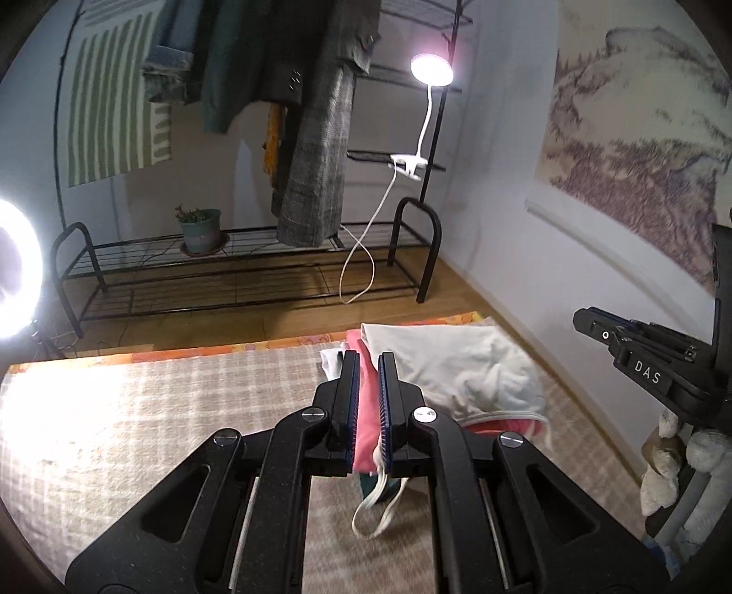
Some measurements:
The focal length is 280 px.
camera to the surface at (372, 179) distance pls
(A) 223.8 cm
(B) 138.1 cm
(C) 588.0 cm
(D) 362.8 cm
(B)
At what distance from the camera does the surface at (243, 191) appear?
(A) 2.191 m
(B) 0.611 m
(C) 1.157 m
(C)
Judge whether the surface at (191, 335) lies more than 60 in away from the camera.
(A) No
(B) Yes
(A)
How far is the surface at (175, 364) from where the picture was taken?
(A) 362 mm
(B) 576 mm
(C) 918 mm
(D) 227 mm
(A)
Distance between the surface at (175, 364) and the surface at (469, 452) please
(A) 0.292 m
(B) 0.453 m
(B)
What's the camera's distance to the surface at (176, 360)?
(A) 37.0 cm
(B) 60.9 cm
(A)
